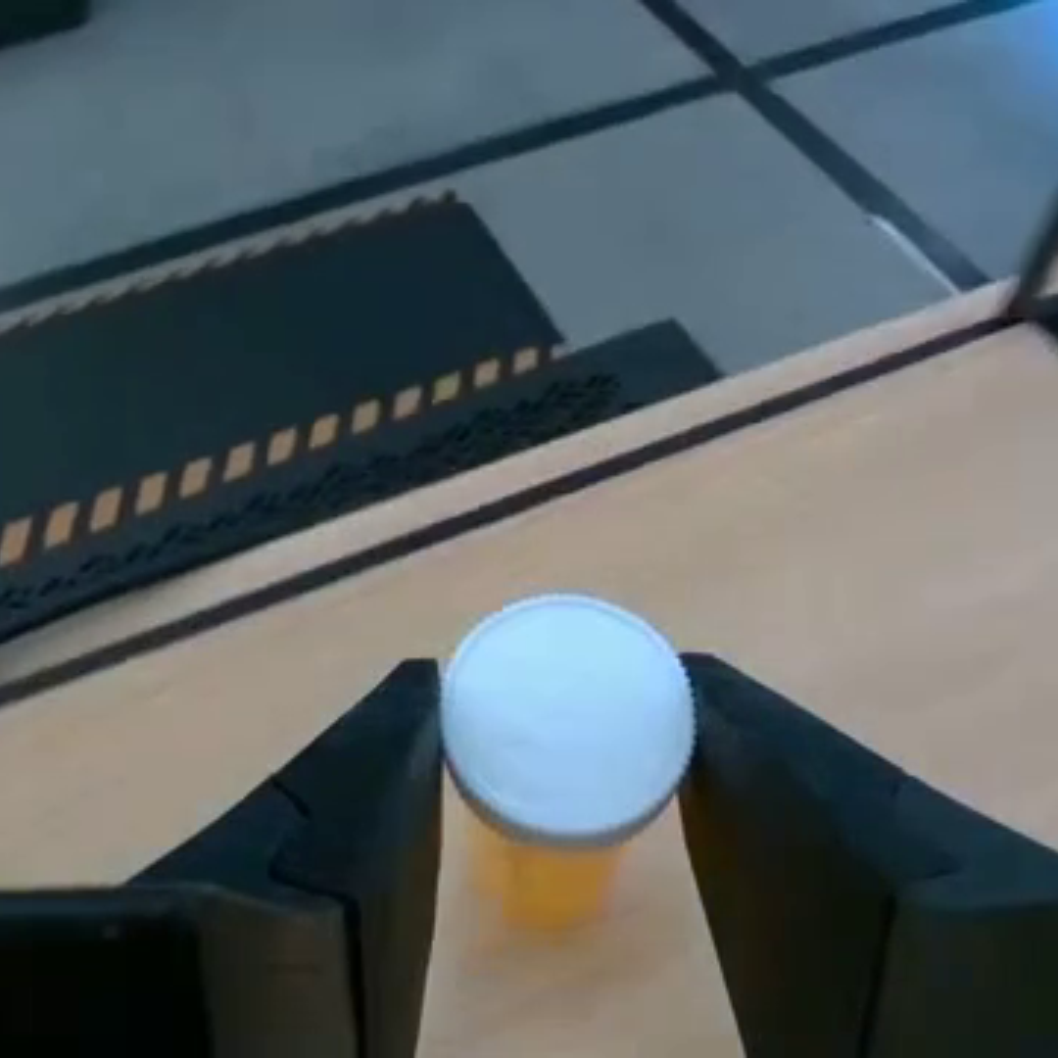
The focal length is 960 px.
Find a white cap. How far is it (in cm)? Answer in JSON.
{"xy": [568, 721], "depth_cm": 9.8}
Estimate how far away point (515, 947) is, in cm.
14.6
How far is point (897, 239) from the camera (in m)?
1.629
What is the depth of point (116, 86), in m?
2.064
